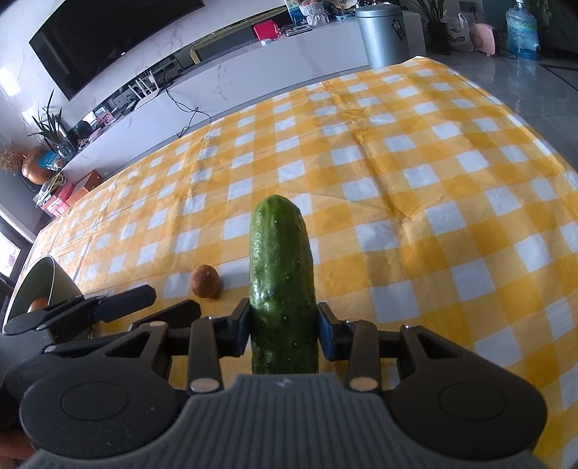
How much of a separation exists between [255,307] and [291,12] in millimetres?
1823

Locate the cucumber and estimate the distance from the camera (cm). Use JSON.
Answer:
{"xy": [282, 267], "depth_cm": 13.0}

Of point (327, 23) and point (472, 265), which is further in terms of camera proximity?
point (327, 23)

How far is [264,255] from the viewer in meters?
0.135

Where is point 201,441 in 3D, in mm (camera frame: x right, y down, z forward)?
(-15, 35, 37)

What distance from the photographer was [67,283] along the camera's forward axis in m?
0.235

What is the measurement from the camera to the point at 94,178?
1677mm

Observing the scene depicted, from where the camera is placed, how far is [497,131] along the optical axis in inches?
8.69

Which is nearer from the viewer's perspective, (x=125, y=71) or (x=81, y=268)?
(x=81, y=268)

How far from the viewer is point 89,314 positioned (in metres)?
0.163

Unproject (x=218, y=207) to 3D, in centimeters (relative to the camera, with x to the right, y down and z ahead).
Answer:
(-7.5, -4.0, 29.9)

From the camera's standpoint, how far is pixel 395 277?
182mm

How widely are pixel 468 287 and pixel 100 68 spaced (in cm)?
213.3

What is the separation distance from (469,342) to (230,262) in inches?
8.10

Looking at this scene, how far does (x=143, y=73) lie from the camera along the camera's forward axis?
1416 mm

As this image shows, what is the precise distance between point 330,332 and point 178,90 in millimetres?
1724

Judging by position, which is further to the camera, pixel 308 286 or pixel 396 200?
pixel 396 200

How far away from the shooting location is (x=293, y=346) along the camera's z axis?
117 mm
